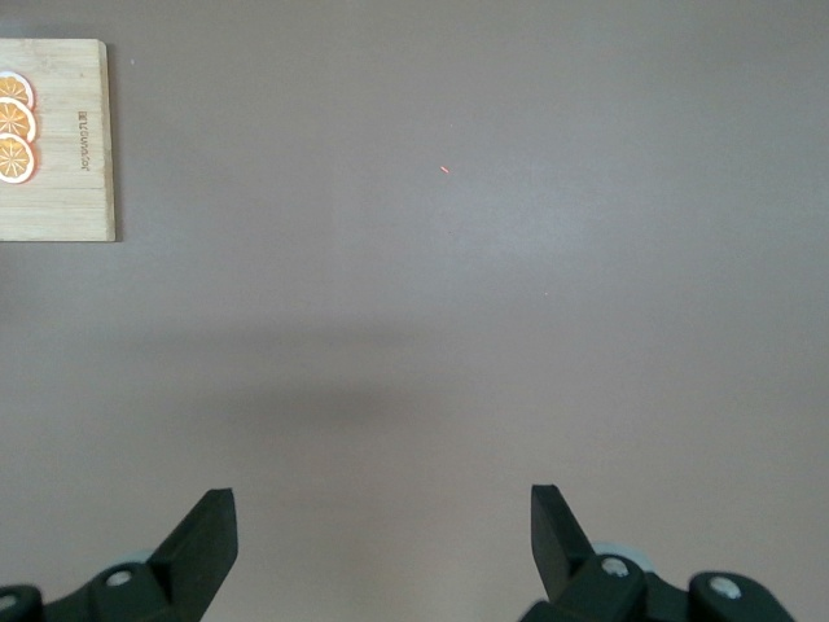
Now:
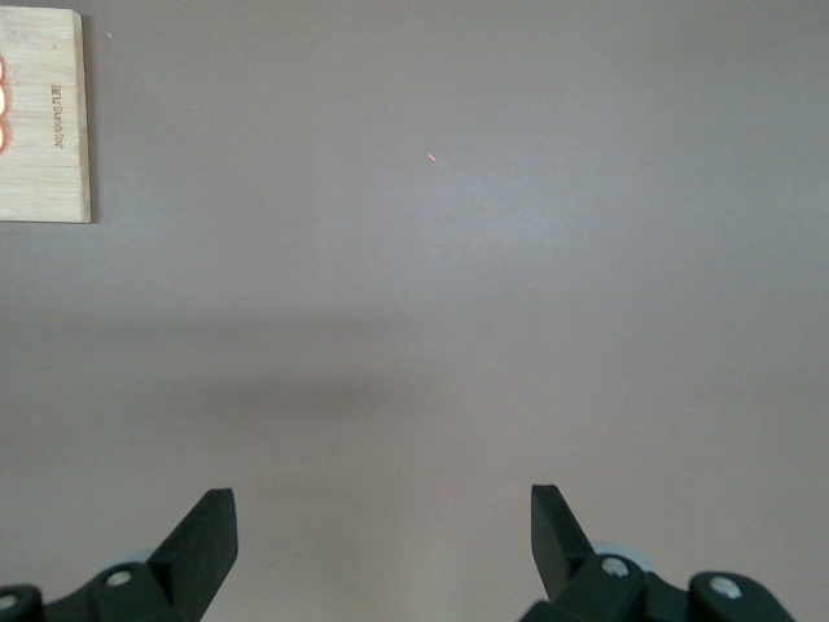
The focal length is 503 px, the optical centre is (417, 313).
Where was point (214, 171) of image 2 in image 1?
[232, 189]
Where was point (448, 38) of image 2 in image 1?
[459, 51]
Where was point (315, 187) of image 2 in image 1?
[330, 201]
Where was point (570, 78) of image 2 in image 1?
[581, 87]
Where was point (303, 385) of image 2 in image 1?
[321, 397]
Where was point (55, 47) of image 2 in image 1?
[81, 75]
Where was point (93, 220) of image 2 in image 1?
[118, 239]
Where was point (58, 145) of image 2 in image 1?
[85, 168]
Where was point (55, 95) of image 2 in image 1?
[81, 120]
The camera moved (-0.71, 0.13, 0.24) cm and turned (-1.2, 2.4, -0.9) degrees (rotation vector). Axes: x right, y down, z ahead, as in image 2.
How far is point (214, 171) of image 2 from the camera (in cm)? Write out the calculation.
In image 1: (232, 189)
Lens distortion: small
With the camera's turn undone = (232, 189) rotated by (1.2, -2.4, 0.9) degrees = (209, 172)
Parallax in x = 209 - 214 = -5 px, too small to triangulate
Depth by eye ≈ 59.9 cm
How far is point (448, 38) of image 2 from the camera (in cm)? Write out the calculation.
In image 1: (459, 51)
Lens distortion: small
With the camera's turn undone = (459, 51) rotated by (1.2, -2.4, 0.9) degrees = (442, 39)
Parallax in x = 442 - 448 = -6 px, too small to triangulate
Depth by eye ≈ 58.2 cm
